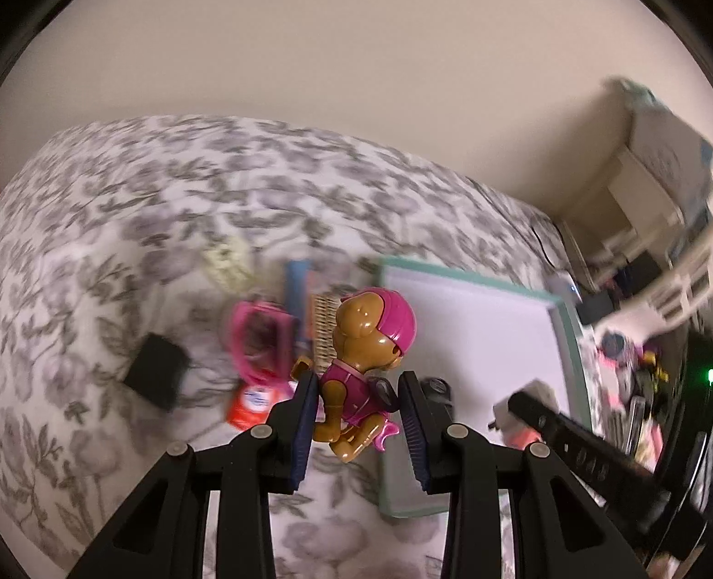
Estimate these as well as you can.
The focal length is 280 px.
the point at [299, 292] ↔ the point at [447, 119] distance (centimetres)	41.7
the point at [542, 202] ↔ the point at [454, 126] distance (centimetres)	29.8
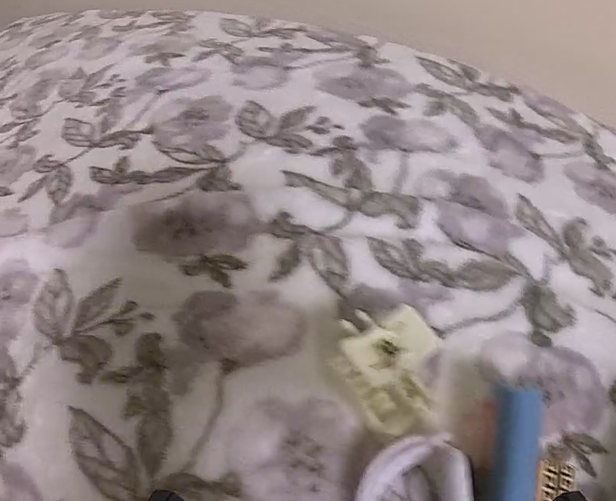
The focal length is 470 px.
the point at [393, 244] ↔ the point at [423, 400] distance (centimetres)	10.3
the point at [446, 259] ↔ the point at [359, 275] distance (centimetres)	4.8
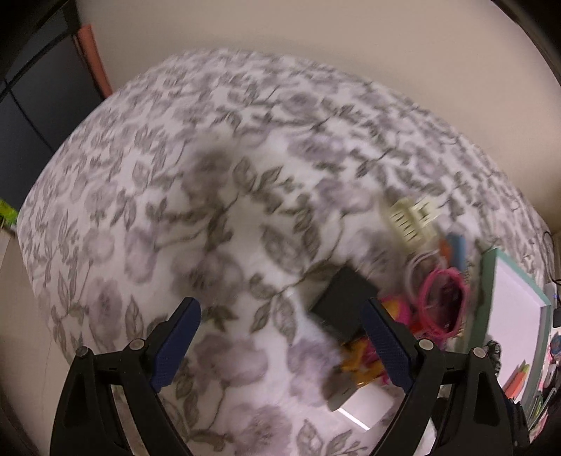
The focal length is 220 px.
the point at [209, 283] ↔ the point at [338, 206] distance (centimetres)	14.8
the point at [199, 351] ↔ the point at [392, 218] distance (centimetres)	22.5
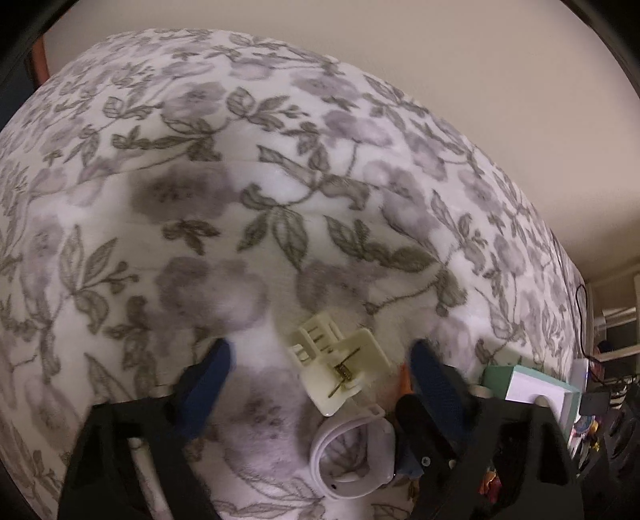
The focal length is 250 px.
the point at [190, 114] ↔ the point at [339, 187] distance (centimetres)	14.3
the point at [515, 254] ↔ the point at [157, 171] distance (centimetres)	34.5
